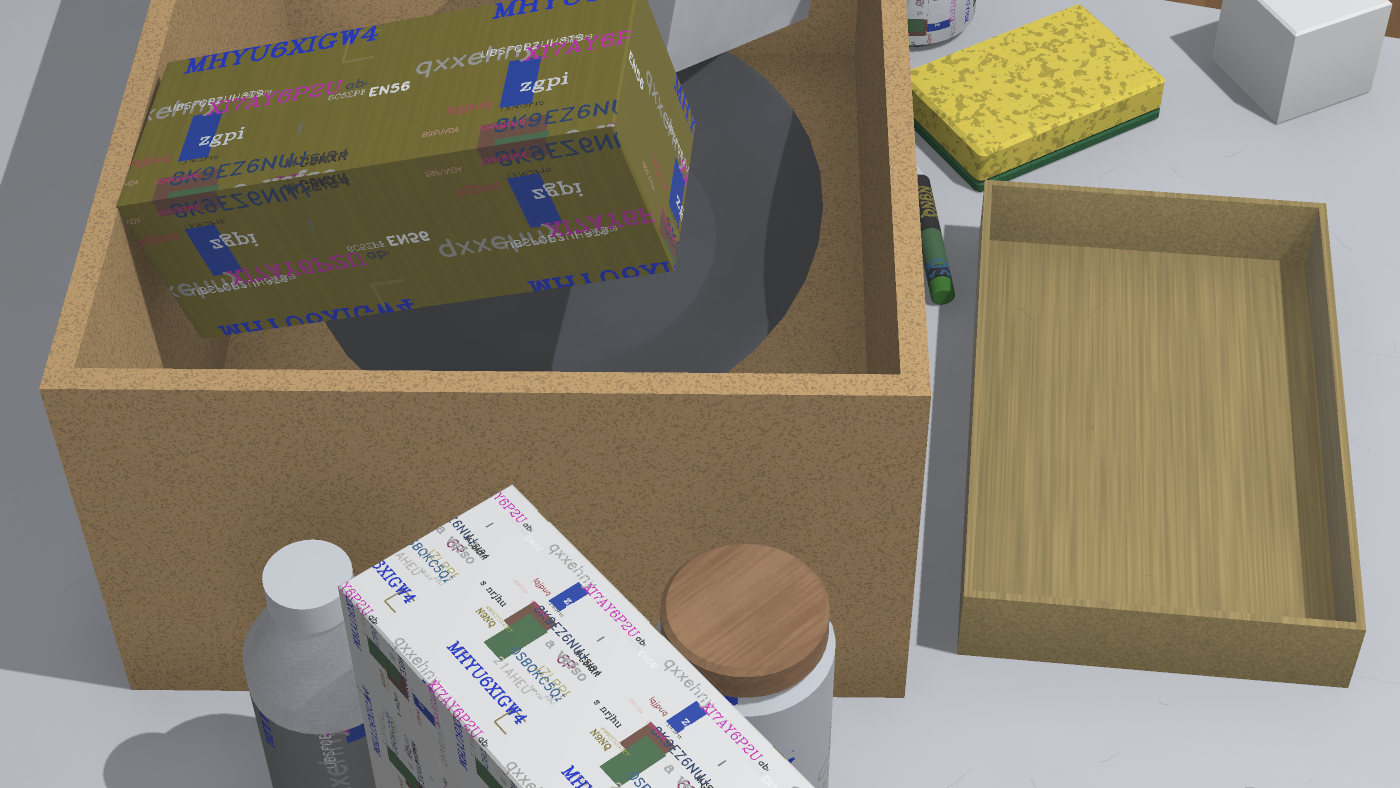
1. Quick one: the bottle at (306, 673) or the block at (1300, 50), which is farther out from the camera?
The block
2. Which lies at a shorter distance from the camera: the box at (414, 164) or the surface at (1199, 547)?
The box at (414, 164)
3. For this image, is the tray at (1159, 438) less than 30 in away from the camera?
Nope
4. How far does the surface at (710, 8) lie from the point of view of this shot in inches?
39.5 in
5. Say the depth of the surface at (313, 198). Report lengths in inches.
33.7 in
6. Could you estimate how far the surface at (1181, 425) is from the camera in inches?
40.1 in
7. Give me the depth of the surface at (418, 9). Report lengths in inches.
46.3 in
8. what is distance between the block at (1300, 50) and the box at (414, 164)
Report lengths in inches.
19.0 in
